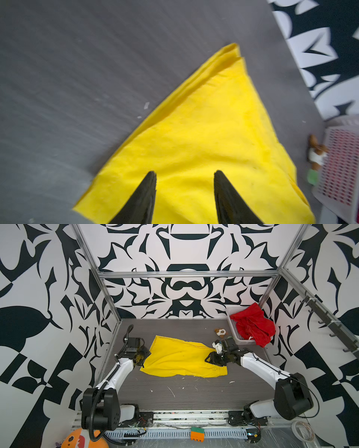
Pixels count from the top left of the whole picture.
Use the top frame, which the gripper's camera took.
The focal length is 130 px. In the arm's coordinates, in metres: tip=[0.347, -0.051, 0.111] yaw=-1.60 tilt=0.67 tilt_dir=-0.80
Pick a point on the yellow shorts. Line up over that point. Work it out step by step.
Yellow shorts: at (213, 136)
Spot straight below the gripper: (149, 146)
Gap right in the picture ≈ 0.113 m
Gap up in the picture ≈ 0.003 m
Picture right, in the arm's axes = (cos(yaw), sin(yaw)) = (cos(-1.60), sin(-1.60)) = (-0.029, -1.000)
Picture up, in the arm's axes = (-sin(yaw), cos(yaw)) = (1.000, -0.029)
Move = gap right × picture right + gap up × picture up = 0.113 × (-0.029, -1.000) + 0.003 × (1.000, -0.029) = (0.000, -0.113) m
Goal = tip + move = (0.347, -0.051) + (0.000, -0.113) = (0.347, -0.164) m
Length of the move = √(0.000² + (-0.113)²) = 0.113 m
Lined up to begin with (within 0.02 m)? 0.113 ≥ 0.02, so no
